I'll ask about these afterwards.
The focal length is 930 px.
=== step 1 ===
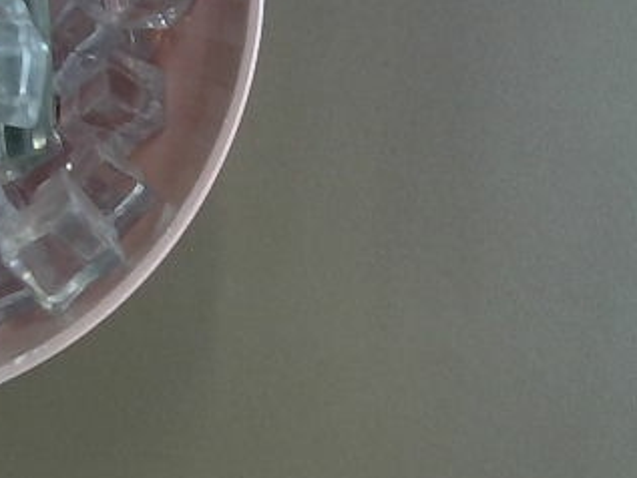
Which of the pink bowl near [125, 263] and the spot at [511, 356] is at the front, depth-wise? the pink bowl near [125, 263]
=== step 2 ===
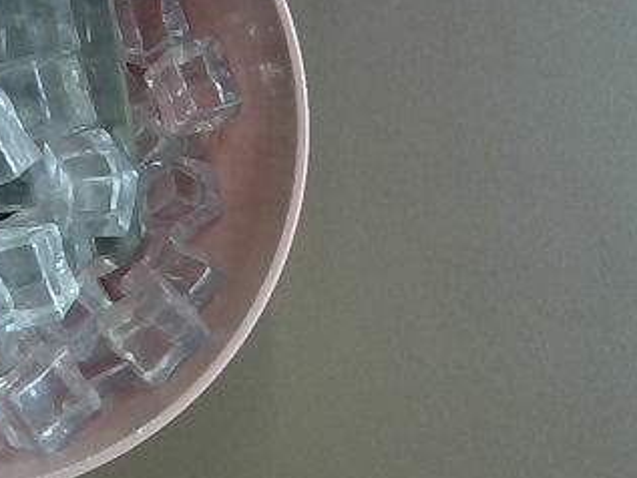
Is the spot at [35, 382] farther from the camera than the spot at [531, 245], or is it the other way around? the spot at [531, 245]
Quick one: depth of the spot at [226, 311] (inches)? about 10.4 inches
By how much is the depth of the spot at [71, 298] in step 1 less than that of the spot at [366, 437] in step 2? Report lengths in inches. 5.3 inches
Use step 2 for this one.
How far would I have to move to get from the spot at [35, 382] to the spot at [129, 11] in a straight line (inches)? about 4.7 inches
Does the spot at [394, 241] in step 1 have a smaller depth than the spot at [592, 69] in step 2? yes
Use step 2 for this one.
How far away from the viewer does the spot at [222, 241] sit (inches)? about 11.5 inches
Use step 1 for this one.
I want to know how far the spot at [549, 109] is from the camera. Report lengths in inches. about 12.9 inches
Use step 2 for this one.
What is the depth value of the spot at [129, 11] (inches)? about 11.5 inches
